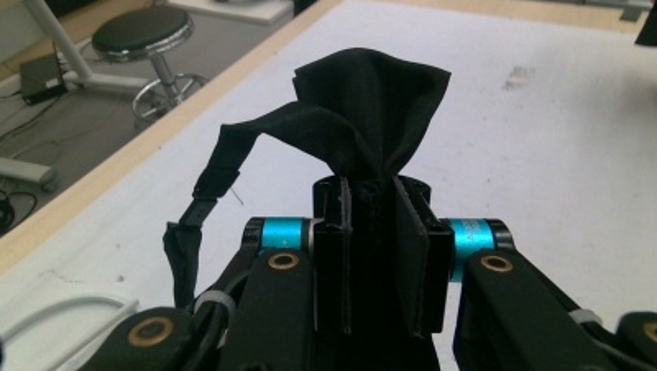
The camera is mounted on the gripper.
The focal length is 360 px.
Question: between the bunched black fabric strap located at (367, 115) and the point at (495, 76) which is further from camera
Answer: The point at (495, 76).

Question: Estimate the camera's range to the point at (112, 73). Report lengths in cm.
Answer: 179.8 cm.

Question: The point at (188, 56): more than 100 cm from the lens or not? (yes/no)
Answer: Yes.

